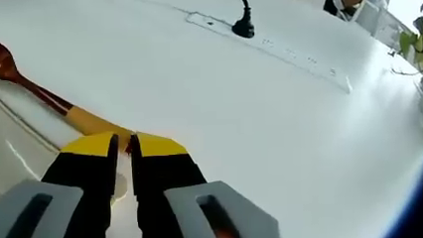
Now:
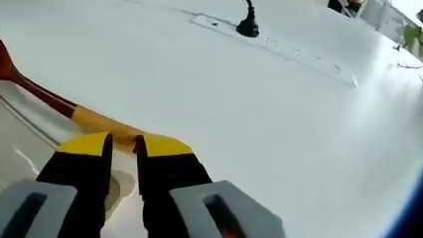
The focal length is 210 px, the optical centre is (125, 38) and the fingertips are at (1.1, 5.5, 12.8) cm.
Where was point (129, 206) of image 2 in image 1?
[123, 207]
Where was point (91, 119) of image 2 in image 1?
[84, 118]
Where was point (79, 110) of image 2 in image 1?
[74, 110]
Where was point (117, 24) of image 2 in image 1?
[111, 20]
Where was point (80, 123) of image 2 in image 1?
[75, 123]
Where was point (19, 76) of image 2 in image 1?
[14, 73]
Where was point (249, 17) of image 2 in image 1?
[245, 17]
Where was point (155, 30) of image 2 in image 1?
[149, 27]
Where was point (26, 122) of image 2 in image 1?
[18, 120]
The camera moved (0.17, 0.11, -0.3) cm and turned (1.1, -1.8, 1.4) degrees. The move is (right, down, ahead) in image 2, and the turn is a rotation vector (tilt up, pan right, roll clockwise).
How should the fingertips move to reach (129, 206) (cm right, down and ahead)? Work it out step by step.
Same point in image 1: (123, 207)
Lens distortion: too large to triangulate
Depth by eye ≈ 8.8 cm
Right of the camera ≈ 0.2 cm
Down from the camera ≈ 9.3 cm
Offset = (right, down, depth) - fingertips = (0.2, 9.3, 8.8) - (1.1, 5.5, 12.8) = (-0.9, 3.8, -4.0) cm
Between the fingers? no
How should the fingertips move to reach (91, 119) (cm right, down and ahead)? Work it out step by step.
Same point in image 1: (84, 118)
Lens distortion: small
Without the rotation = (84, 118) rotated by (-1.1, 1.8, -1.4) degrees = (93, 123)
Disparity in y = 123 - 119 = 4 px, too small to triangulate
Depth by eye ≈ 13.6 cm
Right of the camera ≈ -2.3 cm
Down from the camera ≈ 5.6 cm
Offset = (right, down, depth) - fingertips = (-2.3, 5.6, 13.6) - (1.1, 5.5, 12.8) = (-3.4, 0.1, 0.8) cm
Between the fingers? maybe
